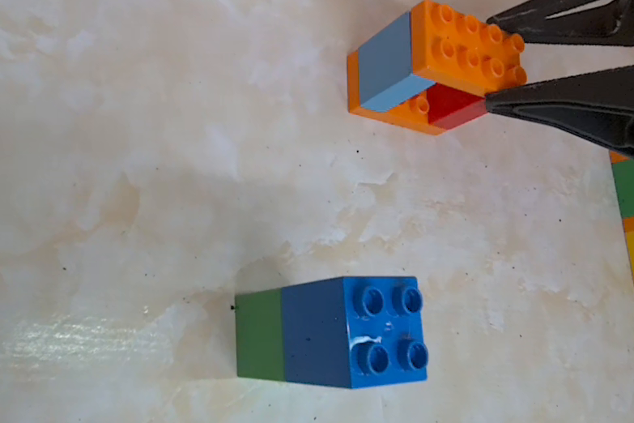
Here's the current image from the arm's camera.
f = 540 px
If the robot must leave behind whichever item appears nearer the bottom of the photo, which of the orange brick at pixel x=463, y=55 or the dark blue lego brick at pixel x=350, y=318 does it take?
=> The orange brick
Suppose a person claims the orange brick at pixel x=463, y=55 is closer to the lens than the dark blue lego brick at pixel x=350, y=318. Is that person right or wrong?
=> Wrong
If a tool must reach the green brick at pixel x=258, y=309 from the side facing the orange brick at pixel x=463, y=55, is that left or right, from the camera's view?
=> Right
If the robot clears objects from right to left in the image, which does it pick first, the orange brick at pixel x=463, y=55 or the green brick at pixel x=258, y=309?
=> The orange brick
